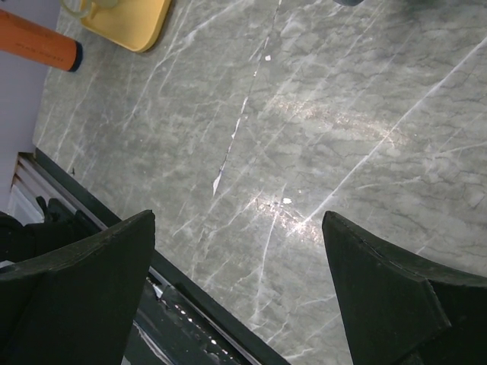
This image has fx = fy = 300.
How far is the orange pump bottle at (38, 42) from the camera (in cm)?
47.6
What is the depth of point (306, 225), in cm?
26.5
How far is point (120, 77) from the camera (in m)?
0.442
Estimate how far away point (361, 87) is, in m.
0.244
